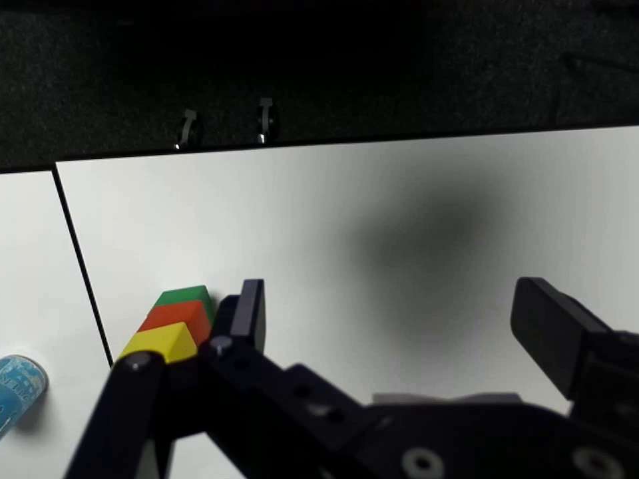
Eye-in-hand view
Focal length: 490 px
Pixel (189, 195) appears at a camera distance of 18 in.
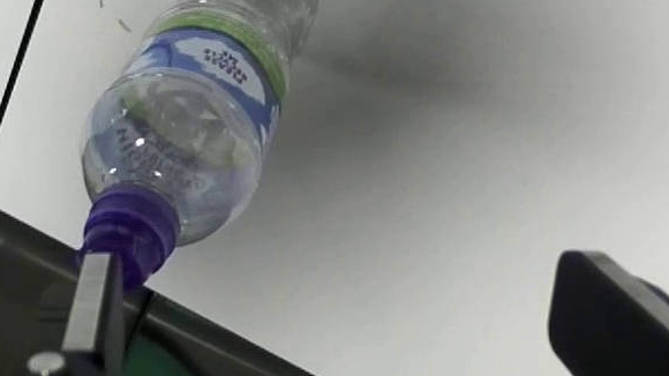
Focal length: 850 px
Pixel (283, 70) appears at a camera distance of 14 in.
